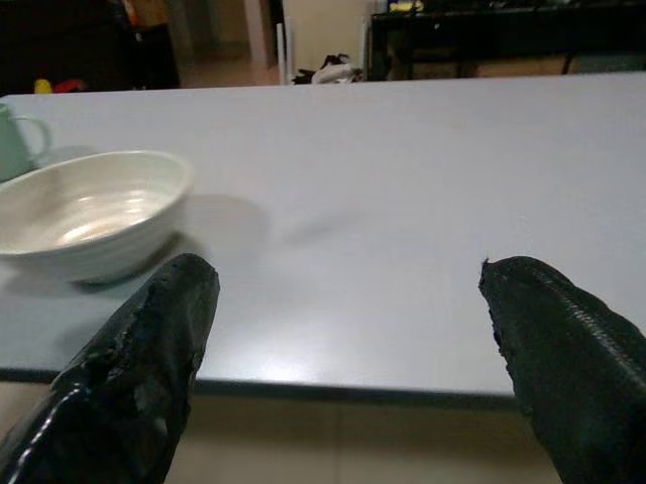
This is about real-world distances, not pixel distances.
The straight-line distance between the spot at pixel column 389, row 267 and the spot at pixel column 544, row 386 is 22.2 cm.
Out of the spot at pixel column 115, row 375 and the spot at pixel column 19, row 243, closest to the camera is the spot at pixel column 115, row 375.
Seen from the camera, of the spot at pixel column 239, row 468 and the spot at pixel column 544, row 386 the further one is the spot at pixel column 239, row 468.
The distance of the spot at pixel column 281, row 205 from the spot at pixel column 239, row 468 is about 67.2 cm.
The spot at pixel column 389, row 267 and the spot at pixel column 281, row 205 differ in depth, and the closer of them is the spot at pixel column 389, row 267.
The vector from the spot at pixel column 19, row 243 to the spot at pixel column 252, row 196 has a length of 18.9 cm.
